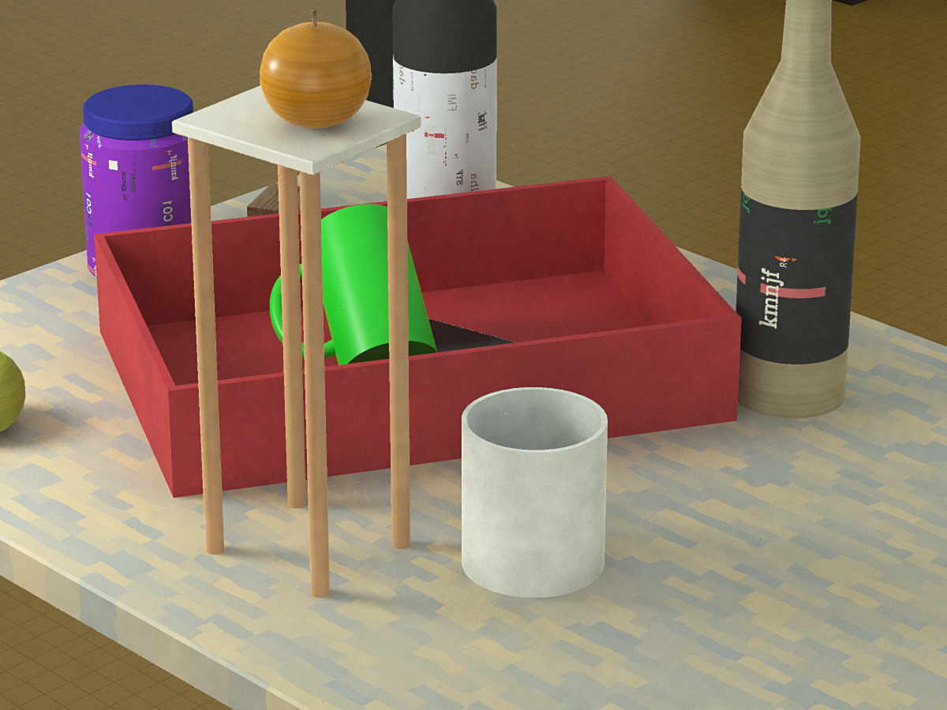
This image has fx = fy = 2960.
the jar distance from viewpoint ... 2.10 meters
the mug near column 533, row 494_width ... 0.08 meters
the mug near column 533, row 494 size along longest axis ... 0.13 meters
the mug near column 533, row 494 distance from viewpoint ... 1.72 meters
